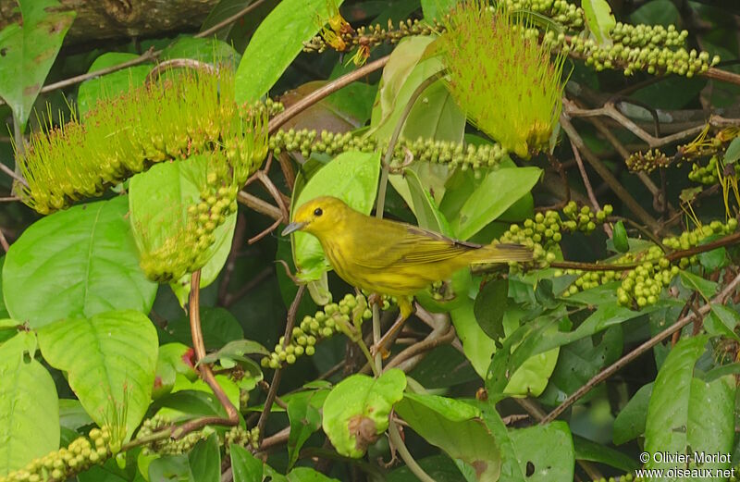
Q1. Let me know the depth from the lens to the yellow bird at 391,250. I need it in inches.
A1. 30.5 in

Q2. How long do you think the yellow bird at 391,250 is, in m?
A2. 0.118 m

